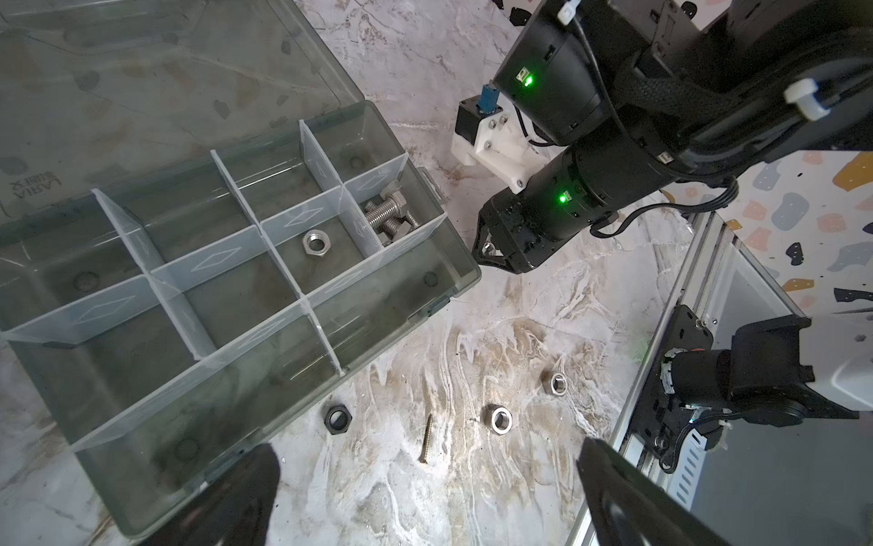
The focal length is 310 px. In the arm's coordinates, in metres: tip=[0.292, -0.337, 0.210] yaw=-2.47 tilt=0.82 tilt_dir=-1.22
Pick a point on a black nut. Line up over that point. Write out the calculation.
Black nut: pixel (338, 417)
Where the gripper would land: (357, 417)
Error right in the image ≈ -0.016 m
Error up in the image ≈ 0.000 m
Image right, in the arm's axes = (cos(yaw), sin(yaw)) = (cos(-2.47), sin(-2.47)) = (-0.783, -0.622)
Image up, in the arm's axes = (-sin(yaw), cos(yaw)) = (0.622, -0.783)
Move = error right × image right + error up × image up = -0.016 × (-0.783, -0.622) + 0.000 × (0.622, -0.783) = (0.013, 0.010) m
Goal = tip + move = (0.292, -0.337) + (0.013, 0.010) = (0.305, -0.327) m
Length of the move = √(0.013² + 0.010²) = 0.016 m
Lined up already (within 0.02 m)? 0.016 < 0.02, so yes
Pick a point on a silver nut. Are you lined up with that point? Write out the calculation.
Silver nut: pixel (316, 241)
Where the gripper would land: (357, 417)
Error right in the image ≈ -0.049 m
Error up in the image ≈ 0.150 m
Image right, in the arm's axes = (cos(yaw), sin(yaw)) = (cos(-2.47), sin(-2.47)) = (-0.783, -0.622)
Image up, in the arm's axes = (-sin(yaw), cos(yaw)) = (0.622, -0.783)
Move = error right × image right + error up × image up = -0.049 × (-0.783, -0.622) + 0.150 × (0.622, -0.783) = (0.132, -0.087) m
Goal = tip + move = (0.292, -0.337) + (0.132, -0.087) = (0.424, -0.424) m
Length of the move = √(0.132² + (-0.087)²) = 0.158 m
Lined up (within 0.02 m)? 0.158 ≥ 0.02, so no
